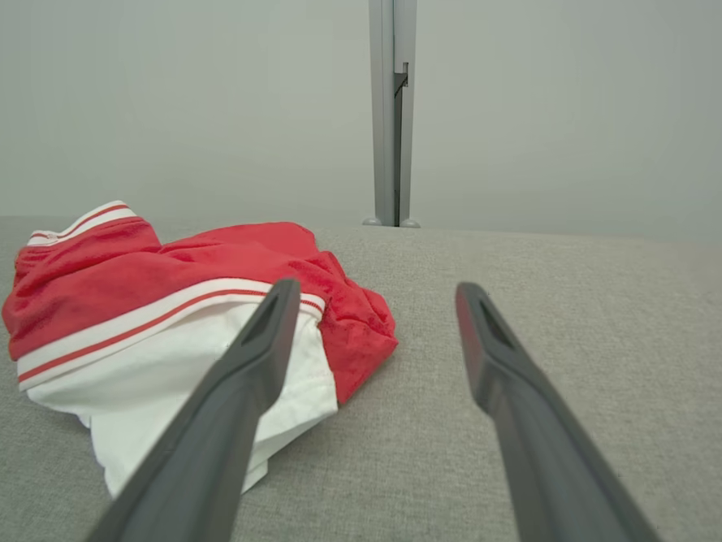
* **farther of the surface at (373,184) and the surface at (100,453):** the surface at (373,184)
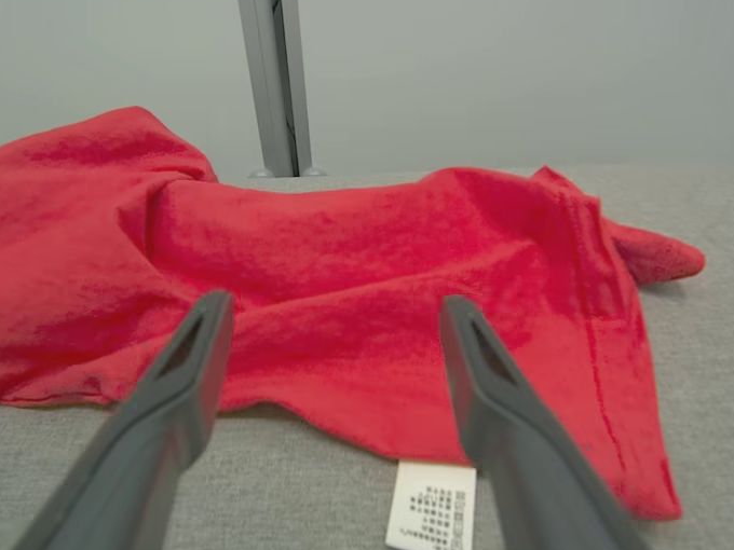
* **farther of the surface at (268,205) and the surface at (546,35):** the surface at (546,35)
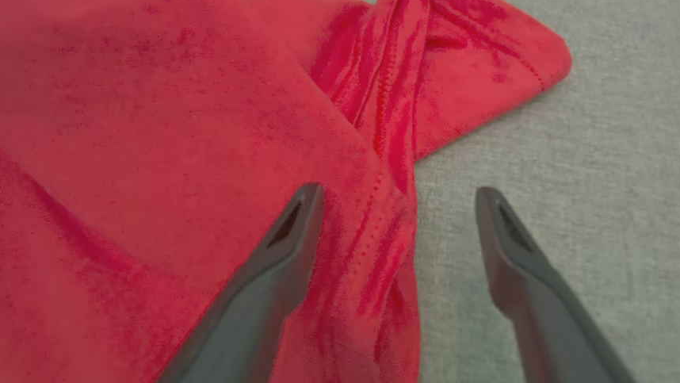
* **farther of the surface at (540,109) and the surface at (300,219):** the surface at (540,109)
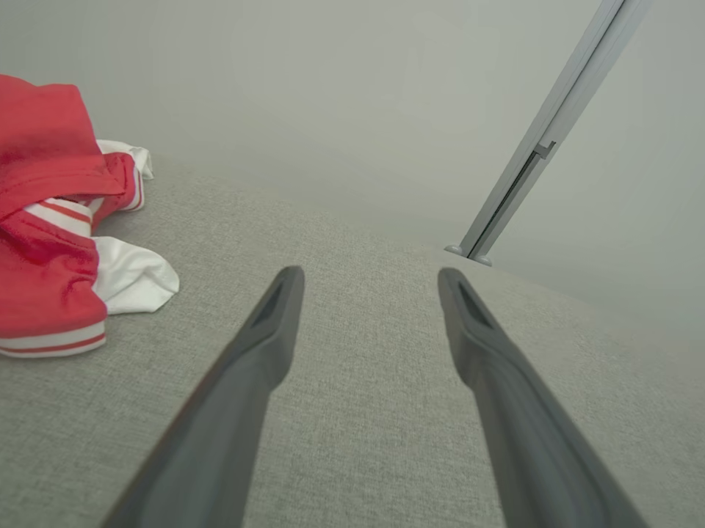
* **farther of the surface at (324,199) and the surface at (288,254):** the surface at (324,199)
